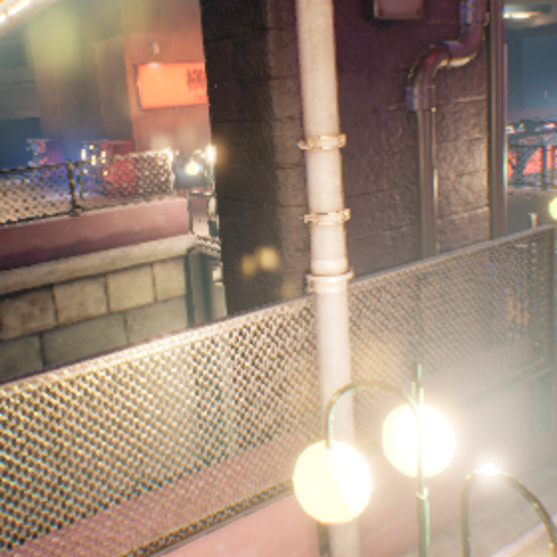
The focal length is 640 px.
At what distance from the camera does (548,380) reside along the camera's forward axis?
5.69 meters

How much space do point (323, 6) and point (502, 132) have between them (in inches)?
157

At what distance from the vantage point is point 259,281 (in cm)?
641

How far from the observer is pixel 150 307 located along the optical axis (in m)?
15.2

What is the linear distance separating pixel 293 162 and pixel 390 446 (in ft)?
11.6

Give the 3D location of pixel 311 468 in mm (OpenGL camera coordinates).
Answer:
(106, -668, -2410)

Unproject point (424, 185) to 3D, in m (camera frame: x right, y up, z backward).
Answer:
(1.39, 0.94, -6.26)

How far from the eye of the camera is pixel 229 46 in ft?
19.4

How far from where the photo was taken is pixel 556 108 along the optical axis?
44.4 meters

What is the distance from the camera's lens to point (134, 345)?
3.20 m

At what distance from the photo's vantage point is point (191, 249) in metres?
15.3

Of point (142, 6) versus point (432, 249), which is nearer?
point (432, 249)

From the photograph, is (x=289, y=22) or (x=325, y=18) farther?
(x=289, y=22)

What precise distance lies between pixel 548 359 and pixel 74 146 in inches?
1037

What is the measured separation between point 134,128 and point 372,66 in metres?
17.9

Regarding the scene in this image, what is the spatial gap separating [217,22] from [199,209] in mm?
13351

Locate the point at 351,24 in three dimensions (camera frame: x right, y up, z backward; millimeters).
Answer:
(658, 2369, -5738)

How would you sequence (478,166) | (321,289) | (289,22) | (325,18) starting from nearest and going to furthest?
(325,18)
(321,289)
(289,22)
(478,166)

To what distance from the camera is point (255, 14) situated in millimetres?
5472

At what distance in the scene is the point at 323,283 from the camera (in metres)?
3.78

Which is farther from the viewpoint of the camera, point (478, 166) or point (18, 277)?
point (18, 277)

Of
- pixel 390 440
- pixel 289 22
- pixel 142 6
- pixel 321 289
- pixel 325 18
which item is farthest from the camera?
pixel 142 6

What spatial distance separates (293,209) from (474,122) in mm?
2517
